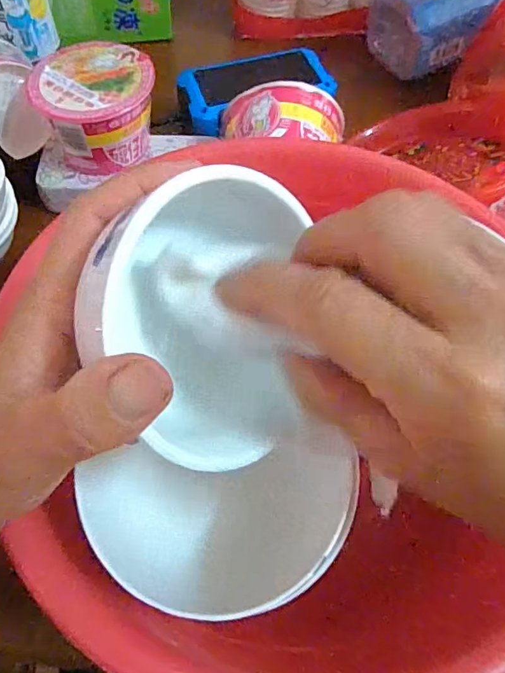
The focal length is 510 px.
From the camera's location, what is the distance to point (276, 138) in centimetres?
36.2

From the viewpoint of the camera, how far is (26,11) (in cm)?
42.6

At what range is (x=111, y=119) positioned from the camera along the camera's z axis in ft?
1.164

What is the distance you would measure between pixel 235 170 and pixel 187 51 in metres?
0.537

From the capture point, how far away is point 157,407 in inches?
5.17

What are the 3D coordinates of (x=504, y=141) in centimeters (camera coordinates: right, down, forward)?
(20.2, -16.2, 43.3)

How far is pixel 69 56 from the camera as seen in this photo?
1.247ft

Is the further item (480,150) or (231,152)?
(480,150)

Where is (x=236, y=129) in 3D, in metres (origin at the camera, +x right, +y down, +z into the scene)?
(-0.014, -0.163, 0.383)

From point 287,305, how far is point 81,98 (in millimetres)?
301

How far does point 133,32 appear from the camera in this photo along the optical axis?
0.543m

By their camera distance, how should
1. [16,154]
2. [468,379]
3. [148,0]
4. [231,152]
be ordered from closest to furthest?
[468,379] < [231,152] < [16,154] < [148,0]

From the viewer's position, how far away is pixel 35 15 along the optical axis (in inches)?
17.21

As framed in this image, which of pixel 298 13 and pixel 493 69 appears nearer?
pixel 493 69

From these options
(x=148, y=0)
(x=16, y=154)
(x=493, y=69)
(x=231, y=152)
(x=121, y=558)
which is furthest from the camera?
(x=148, y=0)

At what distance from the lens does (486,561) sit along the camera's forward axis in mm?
234

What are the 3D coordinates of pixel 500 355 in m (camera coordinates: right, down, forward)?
(0.060, 0.003, 0.136)

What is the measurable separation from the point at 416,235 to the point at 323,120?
274 mm

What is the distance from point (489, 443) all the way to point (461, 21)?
49.3 centimetres

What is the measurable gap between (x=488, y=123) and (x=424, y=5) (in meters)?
0.136

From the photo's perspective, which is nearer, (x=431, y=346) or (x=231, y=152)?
(x=431, y=346)

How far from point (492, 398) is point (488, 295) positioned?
27mm

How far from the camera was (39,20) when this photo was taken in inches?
17.45
